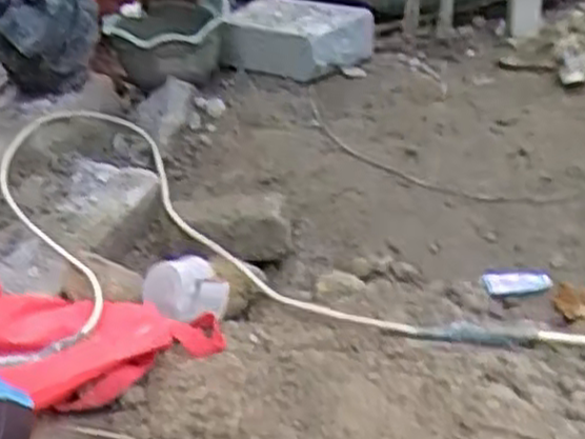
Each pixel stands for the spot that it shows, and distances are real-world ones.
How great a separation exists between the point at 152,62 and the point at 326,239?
53.1 cm

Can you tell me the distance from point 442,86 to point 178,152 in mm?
485

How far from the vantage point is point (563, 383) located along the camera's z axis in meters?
0.950

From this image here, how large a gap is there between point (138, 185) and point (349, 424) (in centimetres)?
58.8

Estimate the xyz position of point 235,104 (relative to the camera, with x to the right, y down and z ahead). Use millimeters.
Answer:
(-108, -216, 1533)

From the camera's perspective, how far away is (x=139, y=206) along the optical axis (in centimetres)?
130.4

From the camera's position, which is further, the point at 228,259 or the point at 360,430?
the point at 228,259

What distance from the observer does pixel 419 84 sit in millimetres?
1554

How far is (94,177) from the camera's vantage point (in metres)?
1.361

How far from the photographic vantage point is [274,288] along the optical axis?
119.5 cm

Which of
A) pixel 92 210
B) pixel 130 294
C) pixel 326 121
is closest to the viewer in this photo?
pixel 130 294

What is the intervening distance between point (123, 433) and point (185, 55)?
0.808 meters

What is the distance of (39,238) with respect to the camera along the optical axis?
1.232 meters

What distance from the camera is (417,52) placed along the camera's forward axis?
1638 millimetres

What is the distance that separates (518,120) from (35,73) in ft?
2.842

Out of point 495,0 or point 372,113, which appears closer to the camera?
point 372,113

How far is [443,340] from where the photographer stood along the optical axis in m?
1.015

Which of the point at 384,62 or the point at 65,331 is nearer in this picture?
the point at 65,331

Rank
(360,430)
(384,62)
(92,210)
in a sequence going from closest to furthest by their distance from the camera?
1. (360,430)
2. (92,210)
3. (384,62)

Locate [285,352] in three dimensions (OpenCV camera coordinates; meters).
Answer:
(-0.009, 0.166, 1.028)

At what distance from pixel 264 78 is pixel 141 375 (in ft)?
2.684

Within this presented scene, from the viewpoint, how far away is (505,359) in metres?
0.988

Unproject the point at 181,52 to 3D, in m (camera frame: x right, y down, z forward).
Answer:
(-0.206, -0.310, 1.506)
